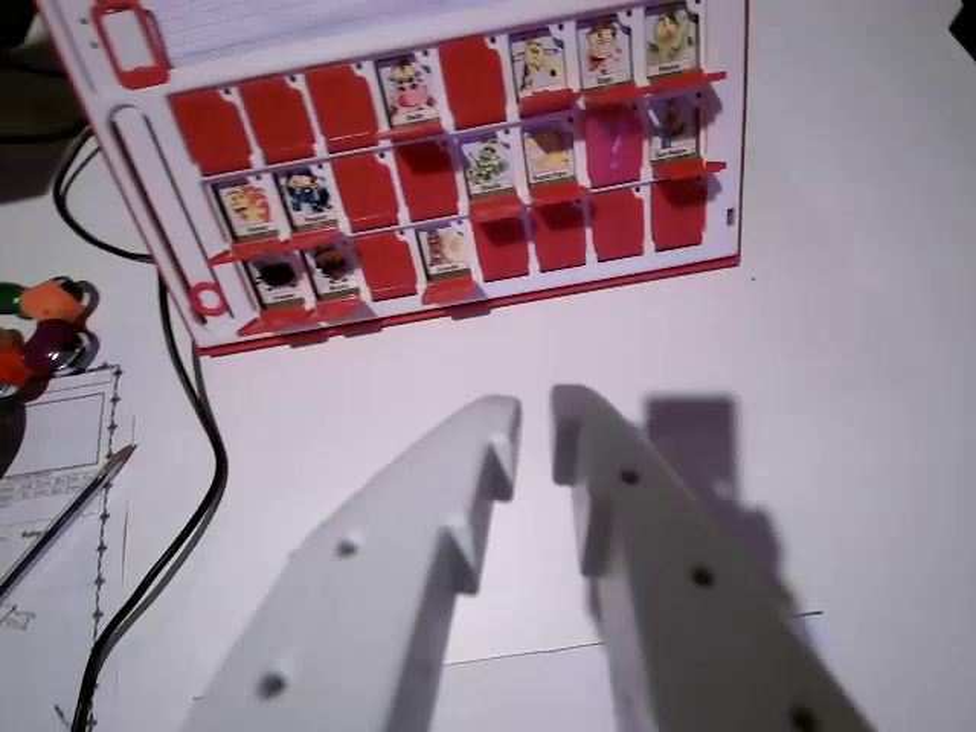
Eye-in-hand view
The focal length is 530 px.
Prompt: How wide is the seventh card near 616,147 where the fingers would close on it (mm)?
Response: about 27 mm

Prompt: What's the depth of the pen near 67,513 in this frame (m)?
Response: about 0.285 m

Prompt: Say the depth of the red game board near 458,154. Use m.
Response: about 0.261 m

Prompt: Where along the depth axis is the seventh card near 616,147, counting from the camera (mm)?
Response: about 261 mm

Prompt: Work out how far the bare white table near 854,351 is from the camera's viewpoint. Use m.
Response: about 0.277 m

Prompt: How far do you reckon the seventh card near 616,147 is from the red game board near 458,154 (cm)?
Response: about 7.8 cm

